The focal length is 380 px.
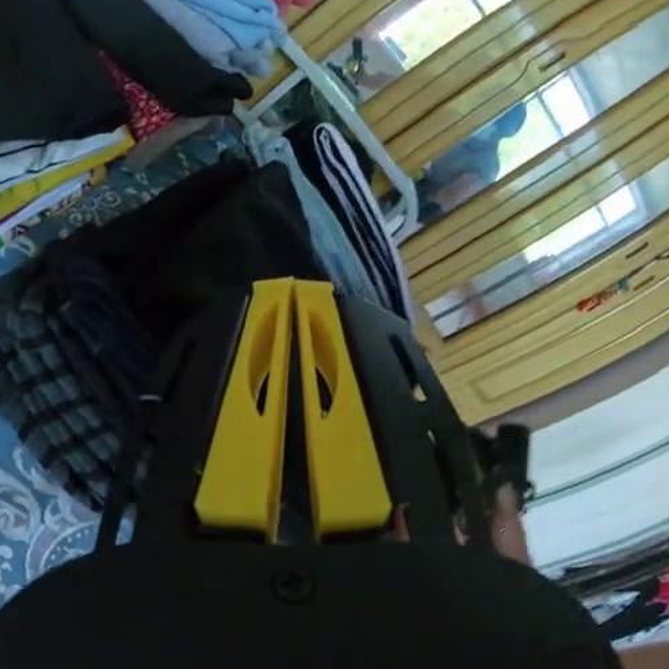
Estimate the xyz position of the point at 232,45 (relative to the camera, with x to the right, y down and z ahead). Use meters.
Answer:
(-0.127, -0.377, 0.397)

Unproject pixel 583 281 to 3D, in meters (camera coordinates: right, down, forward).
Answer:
(0.892, -0.170, 1.206)

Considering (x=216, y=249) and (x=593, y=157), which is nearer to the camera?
(x=216, y=249)

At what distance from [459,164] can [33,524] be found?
1242 millimetres

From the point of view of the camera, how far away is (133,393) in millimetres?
265

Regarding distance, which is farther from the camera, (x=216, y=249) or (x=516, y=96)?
(x=516, y=96)

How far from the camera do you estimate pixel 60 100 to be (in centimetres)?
24.0

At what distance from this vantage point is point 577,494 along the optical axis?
185.0 cm

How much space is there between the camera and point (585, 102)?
2.798ft

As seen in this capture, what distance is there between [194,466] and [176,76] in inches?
20.38

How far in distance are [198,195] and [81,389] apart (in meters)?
0.199

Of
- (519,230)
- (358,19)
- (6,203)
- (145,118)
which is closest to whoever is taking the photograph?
(6,203)

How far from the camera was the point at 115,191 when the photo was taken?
0.450 meters

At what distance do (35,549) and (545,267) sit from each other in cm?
146.3

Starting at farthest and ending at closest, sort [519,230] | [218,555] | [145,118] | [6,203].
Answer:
[519,230], [145,118], [6,203], [218,555]

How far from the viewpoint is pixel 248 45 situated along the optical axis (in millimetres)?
413

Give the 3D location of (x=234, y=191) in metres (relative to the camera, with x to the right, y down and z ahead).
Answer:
(-0.086, -0.124, 0.309)

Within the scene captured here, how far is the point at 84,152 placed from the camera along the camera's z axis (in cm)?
31.2

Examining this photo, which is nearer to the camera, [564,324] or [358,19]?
[358,19]

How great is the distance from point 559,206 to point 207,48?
1.123 meters

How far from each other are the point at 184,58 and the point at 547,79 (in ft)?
3.204

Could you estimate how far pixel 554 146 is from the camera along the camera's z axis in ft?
3.130

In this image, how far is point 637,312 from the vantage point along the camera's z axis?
4.029 ft
